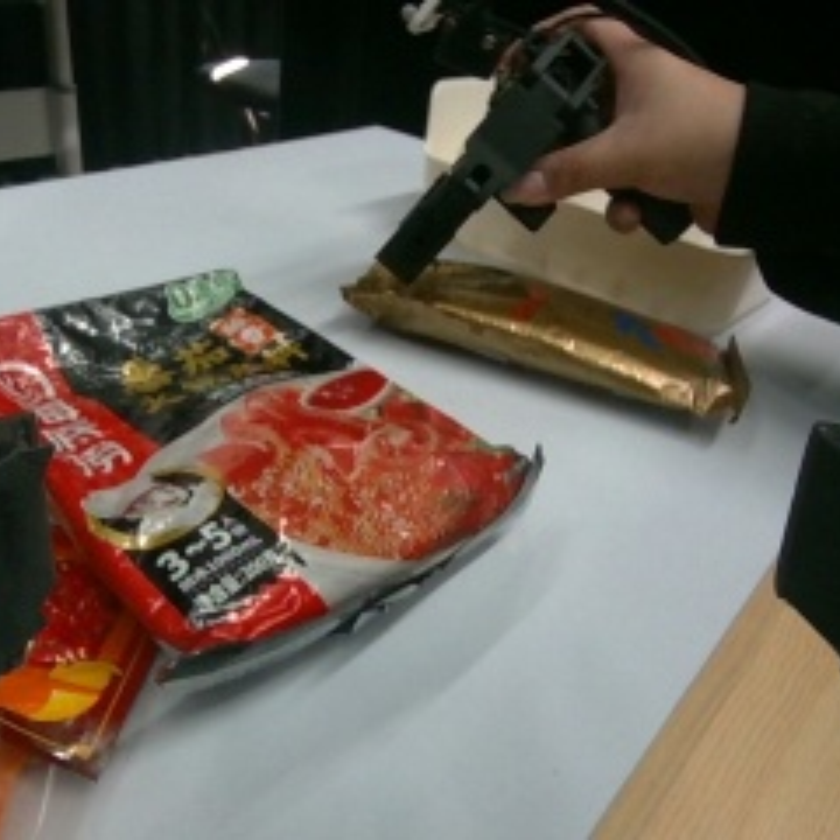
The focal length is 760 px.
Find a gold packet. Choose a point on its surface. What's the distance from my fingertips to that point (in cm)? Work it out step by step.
Where the fingertips would meet: at (412, 464), depth: about 11.2 cm
Gold packet: at (505, 316), depth: about 35.8 cm
Ahead = object depth - fingertip depth = 35.8 - 11.2 = 24.6 cm
Right of the fingertips: about 6.8 cm
Down from the fingertips: about -5.5 cm
Distance = sqrt(ahead^2 + right^2 + down^2) = sqrt(24.6^2 + 6.8^2 + (-5.5)^2) = 26.1 cm
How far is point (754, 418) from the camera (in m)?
0.357
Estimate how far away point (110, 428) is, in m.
0.258
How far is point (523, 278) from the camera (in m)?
0.393
